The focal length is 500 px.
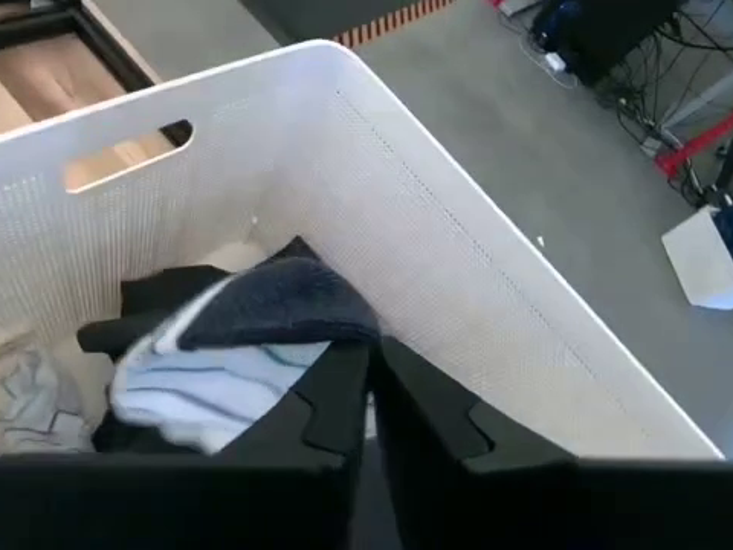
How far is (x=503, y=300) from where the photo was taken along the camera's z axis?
336 millimetres

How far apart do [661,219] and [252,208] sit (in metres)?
2.724

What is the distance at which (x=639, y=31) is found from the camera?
2.560 meters

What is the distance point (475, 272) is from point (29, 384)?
0.303m

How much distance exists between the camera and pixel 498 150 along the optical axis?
2219mm

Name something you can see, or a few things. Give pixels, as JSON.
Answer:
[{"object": "black garment", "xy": [139, 330]}]

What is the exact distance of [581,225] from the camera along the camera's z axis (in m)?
2.260

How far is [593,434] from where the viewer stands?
0.340m

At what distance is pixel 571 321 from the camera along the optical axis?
0.317 meters

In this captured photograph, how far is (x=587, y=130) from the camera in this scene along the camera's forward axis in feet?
8.747

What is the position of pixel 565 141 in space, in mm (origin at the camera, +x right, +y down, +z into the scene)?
(969, -656, 2522)

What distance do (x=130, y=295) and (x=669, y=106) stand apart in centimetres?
330.1

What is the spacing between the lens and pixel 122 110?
0.754 feet

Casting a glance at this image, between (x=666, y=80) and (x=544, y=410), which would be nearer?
(x=544, y=410)

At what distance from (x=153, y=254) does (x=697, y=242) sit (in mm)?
2667

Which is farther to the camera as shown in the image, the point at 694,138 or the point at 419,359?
the point at 694,138

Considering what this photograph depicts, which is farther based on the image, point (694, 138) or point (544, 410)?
point (694, 138)

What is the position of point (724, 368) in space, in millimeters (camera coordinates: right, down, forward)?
(1551, 410, 2289)
